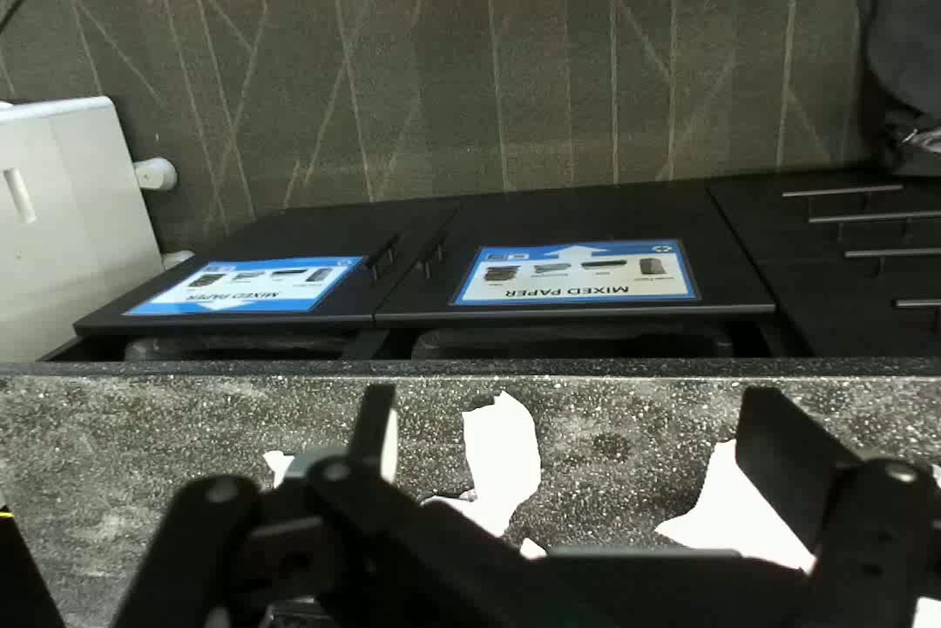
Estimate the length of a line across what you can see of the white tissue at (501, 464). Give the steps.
Real span ≈ 7.6 cm
Edges: (466, 449), (539, 480)
Apparent span = √((539 − 466)² + (480 − 449)²) = 79 px
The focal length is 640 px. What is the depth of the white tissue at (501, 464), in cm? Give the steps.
Distance from the camera = focal length × real span ÷ apparent span = 640 × 7.6 ÷ 79 = 61.6 cm
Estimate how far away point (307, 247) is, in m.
1.130
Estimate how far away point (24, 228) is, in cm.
121.5
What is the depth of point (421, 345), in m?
0.804
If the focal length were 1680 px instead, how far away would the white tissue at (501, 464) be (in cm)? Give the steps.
Distance from the camera = focal length × real span ÷ apparent span = 1680 × 7.6 ÷ 79 = 161.6 cm
